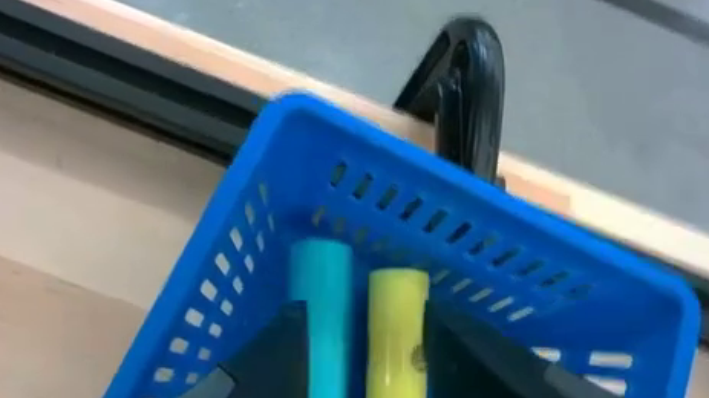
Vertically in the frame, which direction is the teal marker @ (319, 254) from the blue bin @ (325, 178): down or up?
Down

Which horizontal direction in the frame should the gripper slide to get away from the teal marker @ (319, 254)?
Right

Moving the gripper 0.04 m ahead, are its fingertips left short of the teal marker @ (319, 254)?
No

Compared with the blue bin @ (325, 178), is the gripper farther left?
No

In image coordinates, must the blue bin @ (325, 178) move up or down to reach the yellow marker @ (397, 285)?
Down

